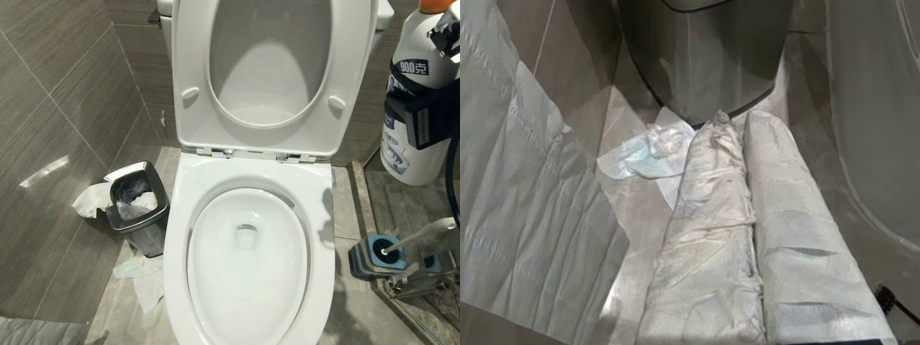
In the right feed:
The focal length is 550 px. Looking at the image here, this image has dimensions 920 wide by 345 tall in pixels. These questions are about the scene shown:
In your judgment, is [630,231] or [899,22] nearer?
[899,22]

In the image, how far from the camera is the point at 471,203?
205 millimetres

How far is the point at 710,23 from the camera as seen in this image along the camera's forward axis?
0.575 m

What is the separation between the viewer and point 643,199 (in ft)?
2.508

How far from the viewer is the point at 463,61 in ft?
0.598

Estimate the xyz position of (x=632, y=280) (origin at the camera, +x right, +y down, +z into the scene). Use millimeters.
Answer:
(-74, 143, 720)

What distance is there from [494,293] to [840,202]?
1.982 feet

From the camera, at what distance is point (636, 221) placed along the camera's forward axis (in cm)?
75.3

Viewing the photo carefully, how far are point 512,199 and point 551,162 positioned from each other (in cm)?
3.9

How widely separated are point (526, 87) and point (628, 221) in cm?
52.3

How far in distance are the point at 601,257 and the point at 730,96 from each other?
15.62 inches

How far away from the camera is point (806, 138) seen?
0.808 m

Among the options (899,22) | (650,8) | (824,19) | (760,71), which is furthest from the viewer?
(824,19)

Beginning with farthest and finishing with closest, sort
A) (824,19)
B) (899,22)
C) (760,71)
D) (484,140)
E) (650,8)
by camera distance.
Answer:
(824,19) → (760,71) → (650,8) → (899,22) → (484,140)

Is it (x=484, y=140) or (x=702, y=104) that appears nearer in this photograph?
(x=484, y=140)

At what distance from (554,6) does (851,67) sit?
1.309ft

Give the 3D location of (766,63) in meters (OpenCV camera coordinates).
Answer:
(0.102, -0.144, 0.728)

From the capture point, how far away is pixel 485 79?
0.201 meters

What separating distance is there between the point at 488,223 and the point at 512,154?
0.032 m

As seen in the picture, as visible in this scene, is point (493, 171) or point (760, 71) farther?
point (760, 71)

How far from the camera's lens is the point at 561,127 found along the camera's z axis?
0.912 feet

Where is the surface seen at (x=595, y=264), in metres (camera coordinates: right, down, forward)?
(-0.069, 0.067, 0.399)

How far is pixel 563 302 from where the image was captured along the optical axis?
0.350 metres
